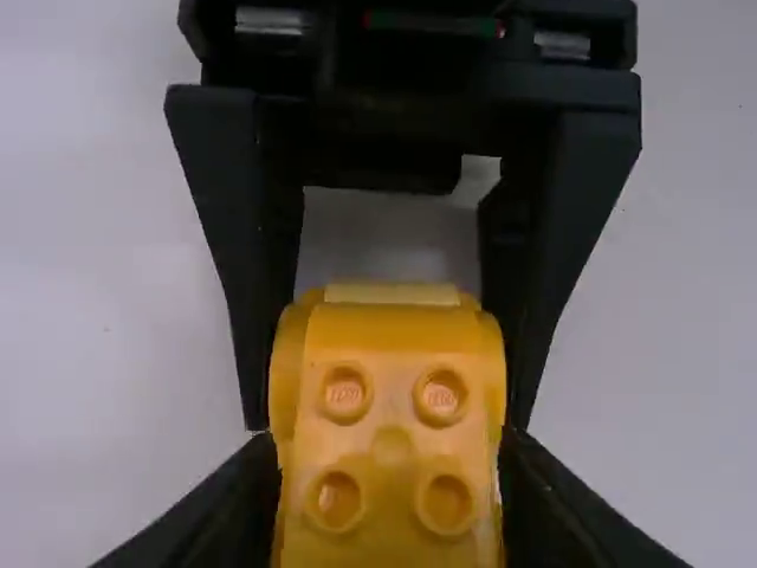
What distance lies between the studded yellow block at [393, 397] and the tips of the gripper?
I'd put it at 1.7 cm.
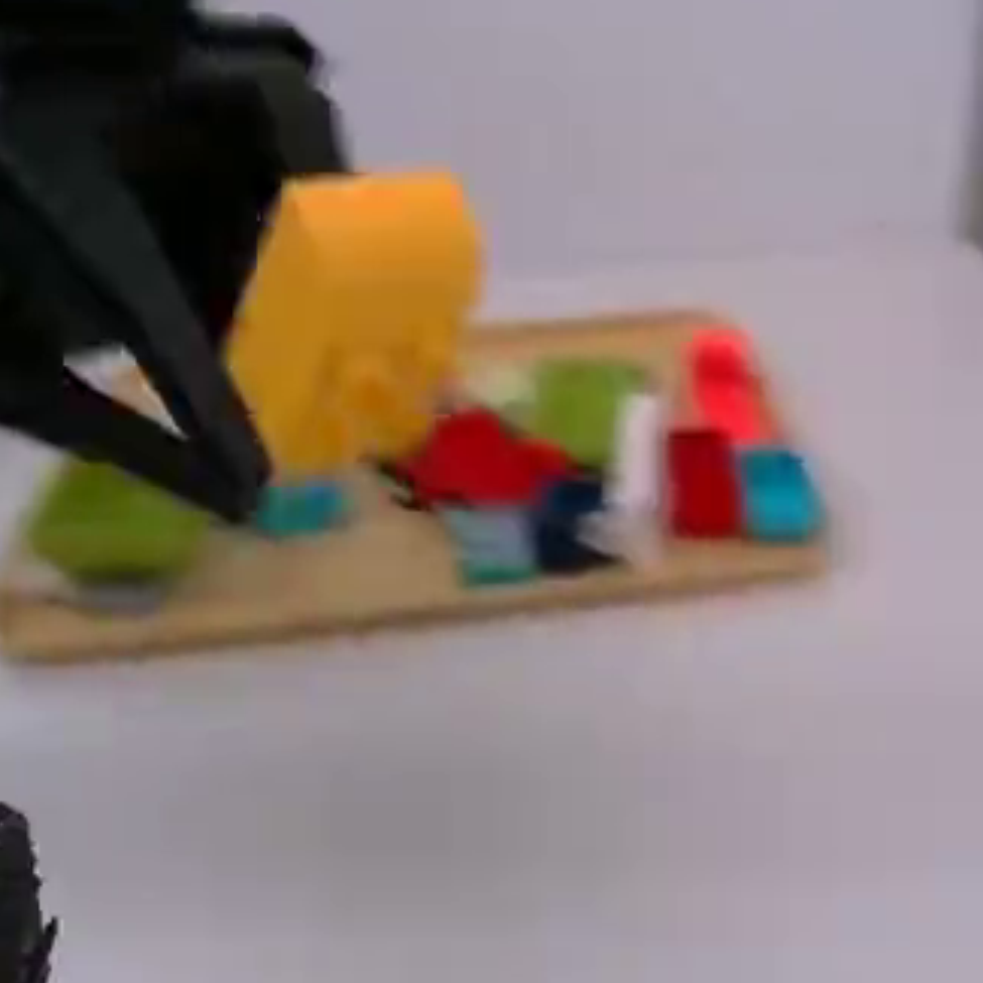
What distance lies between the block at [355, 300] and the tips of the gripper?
I'd put it at 11.3 cm.
